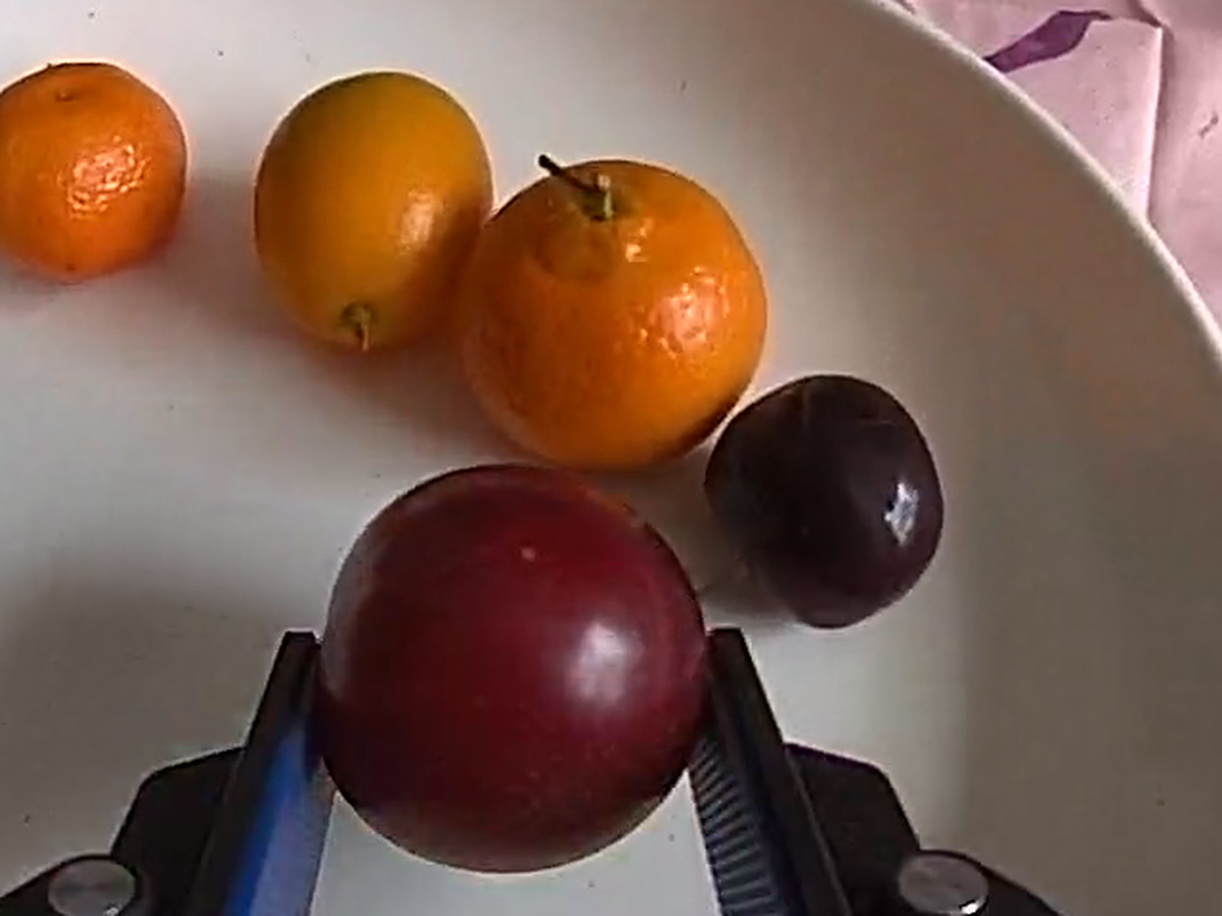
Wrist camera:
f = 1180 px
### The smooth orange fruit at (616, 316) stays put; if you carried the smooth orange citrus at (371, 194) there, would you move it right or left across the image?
right

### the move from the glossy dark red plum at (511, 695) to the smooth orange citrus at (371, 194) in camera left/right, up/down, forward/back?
1.9 cm left, 5.2 cm up, 5.6 cm forward

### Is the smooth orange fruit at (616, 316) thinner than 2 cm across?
no

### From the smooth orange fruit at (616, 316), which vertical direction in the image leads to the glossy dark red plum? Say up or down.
down

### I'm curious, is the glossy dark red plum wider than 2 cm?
yes

